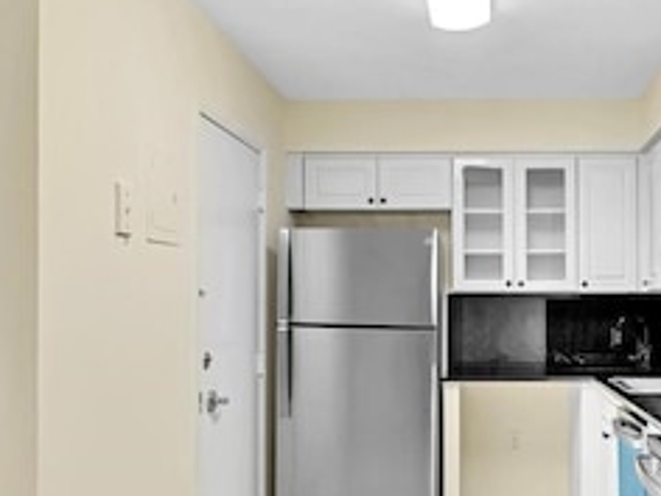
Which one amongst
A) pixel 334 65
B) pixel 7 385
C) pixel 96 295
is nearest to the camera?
pixel 7 385

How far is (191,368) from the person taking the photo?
11.2 ft

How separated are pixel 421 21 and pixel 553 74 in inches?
37.8

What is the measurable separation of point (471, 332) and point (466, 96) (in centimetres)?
135

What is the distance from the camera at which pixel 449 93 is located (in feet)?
15.4

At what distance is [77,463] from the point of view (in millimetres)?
2521

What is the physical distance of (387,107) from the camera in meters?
4.86

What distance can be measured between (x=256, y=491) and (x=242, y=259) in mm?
1116

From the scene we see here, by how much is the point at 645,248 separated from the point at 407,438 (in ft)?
5.34

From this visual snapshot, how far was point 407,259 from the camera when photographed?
13.8 ft

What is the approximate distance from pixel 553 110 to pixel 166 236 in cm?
243

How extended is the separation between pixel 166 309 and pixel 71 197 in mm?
745

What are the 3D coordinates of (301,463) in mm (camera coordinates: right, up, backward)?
(-129, -1044, -4199)

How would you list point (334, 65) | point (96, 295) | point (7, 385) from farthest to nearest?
point (334, 65), point (96, 295), point (7, 385)

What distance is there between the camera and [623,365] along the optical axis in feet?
15.7

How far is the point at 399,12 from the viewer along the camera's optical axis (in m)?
3.48

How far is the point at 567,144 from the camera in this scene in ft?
15.4

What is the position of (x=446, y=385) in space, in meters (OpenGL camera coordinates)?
(0.60, -0.71, -4.39)

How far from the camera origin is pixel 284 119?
16.1 feet

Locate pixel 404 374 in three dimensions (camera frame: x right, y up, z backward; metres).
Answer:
(0.36, -0.61, -4.14)

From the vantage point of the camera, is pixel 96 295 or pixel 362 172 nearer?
pixel 96 295

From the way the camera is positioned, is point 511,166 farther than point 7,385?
Yes
